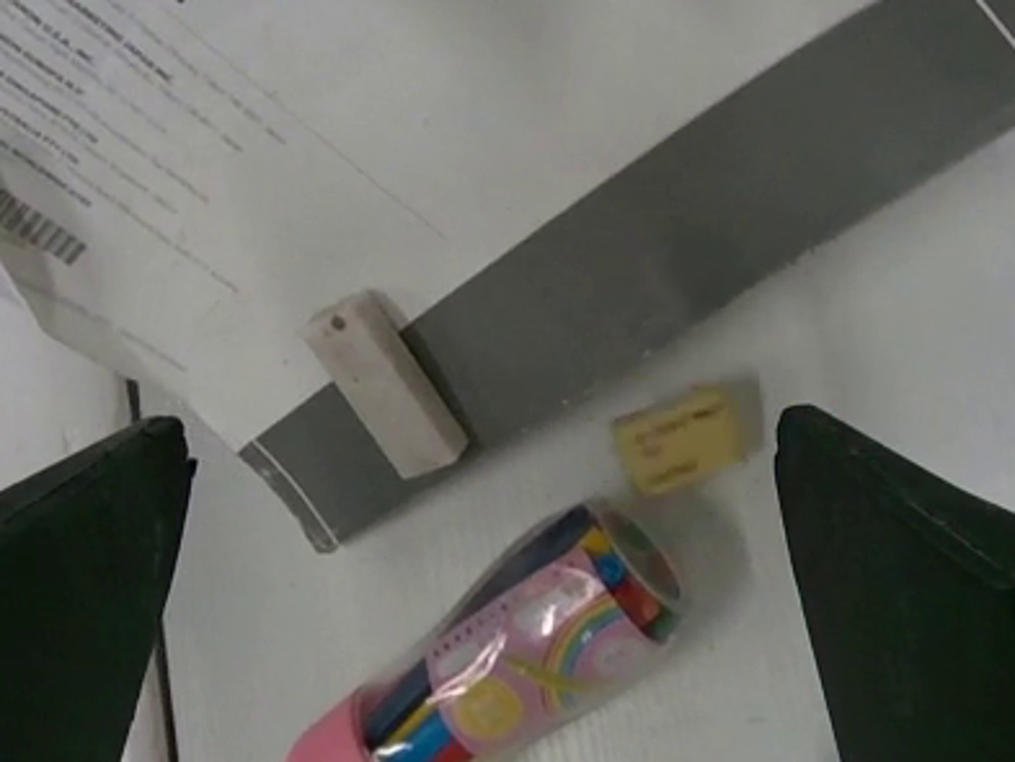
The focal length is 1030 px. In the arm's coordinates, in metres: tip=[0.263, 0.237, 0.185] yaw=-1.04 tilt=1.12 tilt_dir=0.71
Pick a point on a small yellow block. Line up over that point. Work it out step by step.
Small yellow block: at (670, 445)
Going straight down, the gripper lands at: (689, 481)
Gap right in the picture ≈ -0.004 m
Gap up in the picture ≈ 0.011 m
Picture right, in the arm's axes = (cos(yaw), sin(yaw)) = (cos(-1.04), sin(-1.04)) = (0.506, -0.862)
Picture up, in the arm's axes = (-sin(yaw), cos(yaw)) = (0.862, 0.506)
Move = gap right × picture right + gap up × picture up = -0.004 × (0.506, -0.862) + 0.011 × (0.862, 0.506) = (0.007, 0.009) m
Goal = tip + move = (0.263, 0.237) + (0.007, 0.009) = (0.270, 0.246) m
Distance to move = √(0.007² + 0.009²) = 0.011 m
Lined up to begin with (within 0.02 m)? 0.011 < 0.02, so yes
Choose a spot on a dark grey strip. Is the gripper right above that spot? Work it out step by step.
Dark grey strip: at (657, 272)
Going straight down, the gripper lands at: (689, 481)
Gap right in the picture ≈ 0.001 m
Gap up in the picture ≈ 0.053 m
Picture right, in the arm's axes = (cos(yaw), sin(yaw)) = (cos(-1.04), sin(-1.04)) = (0.506, -0.862)
Picture up, in the arm's axes = (-sin(yaw), cos(yaw)) = (0.862, 0.506)
Move = gap right × picture right + gap up × picture up = 0.001 × (0.506, -0.862) + 0.053 × (0.862, 0.506) = (0.046, 0.026) m
Goal = tip + move = (0.263, 0.237) + (0.046, 0.026) = (0.309, 0.263) m
Distance to move = √(0.046² + 0.026²) = 0.053 m
Lined up (within 0.02 m)? 0.053 ≥ 0.02, so no
